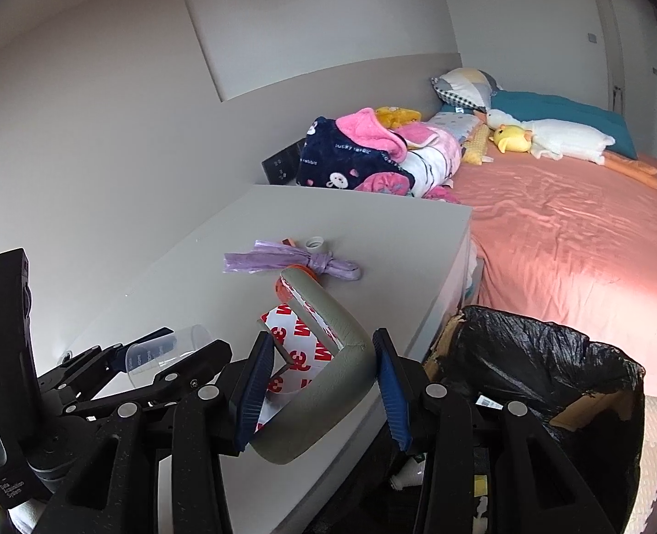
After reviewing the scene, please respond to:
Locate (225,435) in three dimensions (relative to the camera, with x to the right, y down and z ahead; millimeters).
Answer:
(-26, 44, 60)

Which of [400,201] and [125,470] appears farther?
[400,201]

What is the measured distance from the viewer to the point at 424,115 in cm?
138.5

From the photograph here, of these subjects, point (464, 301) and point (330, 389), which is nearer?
point (330, 389)

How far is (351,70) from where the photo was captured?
2.677 feet

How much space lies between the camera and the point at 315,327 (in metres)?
0.12

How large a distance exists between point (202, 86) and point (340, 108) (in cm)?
49.0

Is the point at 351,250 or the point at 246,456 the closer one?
the point at 246,456

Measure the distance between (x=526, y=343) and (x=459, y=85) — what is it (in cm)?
169.5

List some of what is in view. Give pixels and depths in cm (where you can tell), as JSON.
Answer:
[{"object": "black-lined trash bin", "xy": [552, 349], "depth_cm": 27.6}, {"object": "pink sheet", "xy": [575, 235]}]

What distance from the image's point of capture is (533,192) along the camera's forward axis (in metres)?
0.81

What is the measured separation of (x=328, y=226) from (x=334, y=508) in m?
0.37

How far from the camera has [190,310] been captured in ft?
1.15

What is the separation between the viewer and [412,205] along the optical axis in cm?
39.9

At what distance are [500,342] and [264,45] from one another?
807 mm

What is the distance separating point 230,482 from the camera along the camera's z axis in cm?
17.2

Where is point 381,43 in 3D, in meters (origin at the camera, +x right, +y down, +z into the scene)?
(0.237, -0.972, 0.925)

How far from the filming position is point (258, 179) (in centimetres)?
65.8
